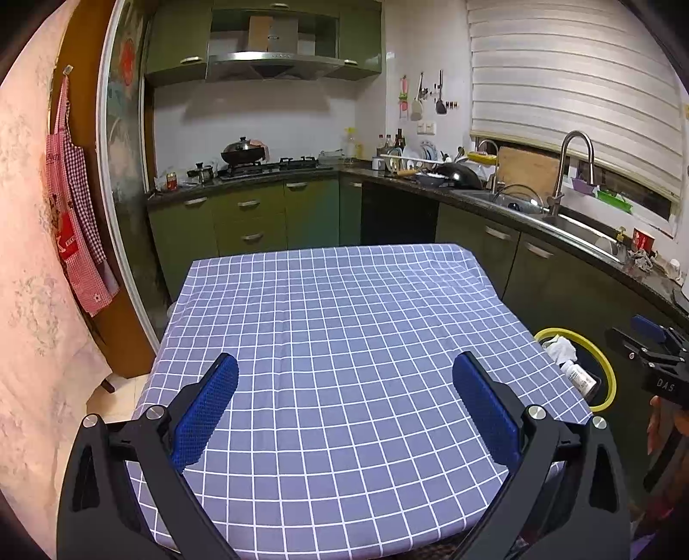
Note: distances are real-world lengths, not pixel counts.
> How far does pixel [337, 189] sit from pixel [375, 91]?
97 cm
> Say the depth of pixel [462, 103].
126 cm
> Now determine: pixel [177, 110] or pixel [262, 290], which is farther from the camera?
pixel [177, 110]
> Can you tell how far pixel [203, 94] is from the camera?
139 cm
